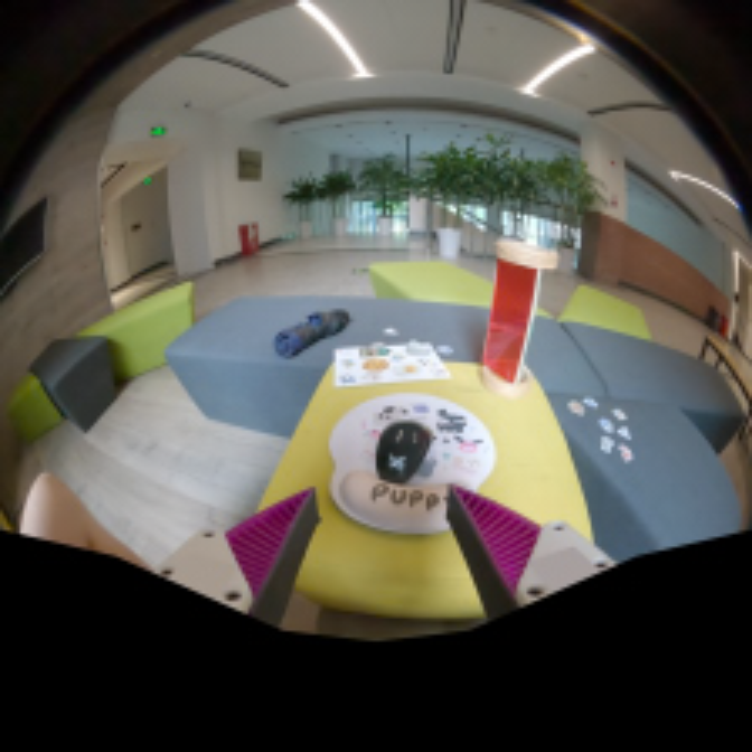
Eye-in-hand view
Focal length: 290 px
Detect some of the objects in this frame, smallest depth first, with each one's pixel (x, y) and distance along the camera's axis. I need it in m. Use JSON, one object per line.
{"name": "black computer mouse", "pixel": [401, 448], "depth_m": 0.338}
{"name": "red cylindrical tower", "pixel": [518, 266], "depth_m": 0.386}
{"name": "lime green ottoman", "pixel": [592, 307], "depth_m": 1.108}
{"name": "lime green ottoman", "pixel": [139, 334], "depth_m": 1.206}
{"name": "lime green ottoman", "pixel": [391, 280], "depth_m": 1.271}
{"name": "green potted plant", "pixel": [572, 189], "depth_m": 2.789}
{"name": "green potted plant", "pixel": [444, 176], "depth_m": 3.187}
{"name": "framed picture", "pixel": [250, 162], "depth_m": 4.156}
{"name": "red fire extinguisher box", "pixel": [246, 233], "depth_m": 4.569}
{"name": "green potted plant", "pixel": [384, 182], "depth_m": 5.215}
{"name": "green potted plant", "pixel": [334, 186], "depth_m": 5.350}
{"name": "green potted plant", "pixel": [303, 193], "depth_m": 5.479}

